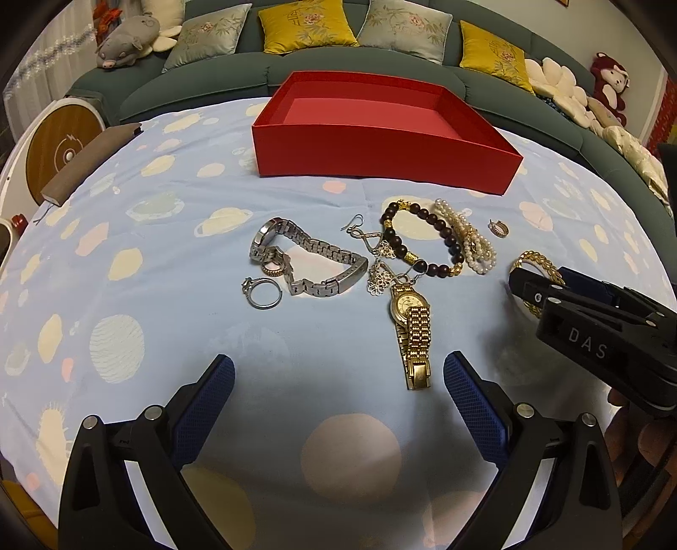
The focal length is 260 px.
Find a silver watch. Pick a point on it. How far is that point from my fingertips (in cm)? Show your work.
Where the fingertips would meet: pixel (339, 352), depth ≈ 13.1 cm
Silver watch: pixel (266, 254), depth ≈ 15.3 cm
Forward = object depth - fingertip depth = 15.3 - 13.1 = 2.2 cm
Right of the fingertips ≈ -4.4 cm
Down from the fingertips ≈ -5.2 cm
Straight-line distance = √(forward² + right² + down²) = √(2.2² + (-4.4)² + (-5.2)²) = 7.2 cm
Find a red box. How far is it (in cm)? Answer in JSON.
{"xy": [356, 136], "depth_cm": 17.8}
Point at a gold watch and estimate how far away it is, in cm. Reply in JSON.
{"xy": [410, 310], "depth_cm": 13.5}
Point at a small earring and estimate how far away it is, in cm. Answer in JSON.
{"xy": [499, 228], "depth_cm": 19.3}
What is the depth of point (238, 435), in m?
0.104
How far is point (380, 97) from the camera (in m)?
0.333
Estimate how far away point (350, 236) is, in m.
0.176
